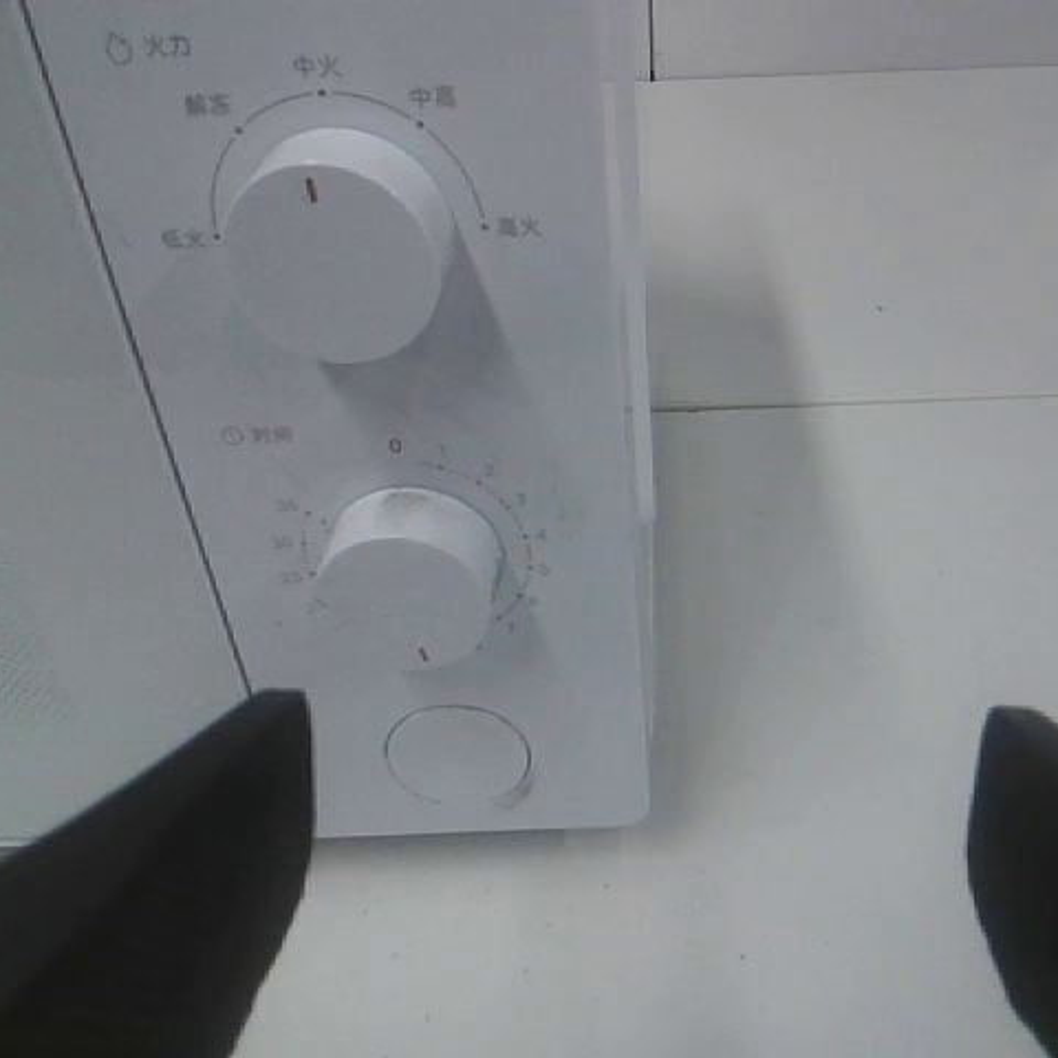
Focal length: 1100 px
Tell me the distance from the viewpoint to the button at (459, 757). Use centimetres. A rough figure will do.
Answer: Depth: 27 centimetres.
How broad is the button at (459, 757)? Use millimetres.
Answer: About 36 millimetres across.
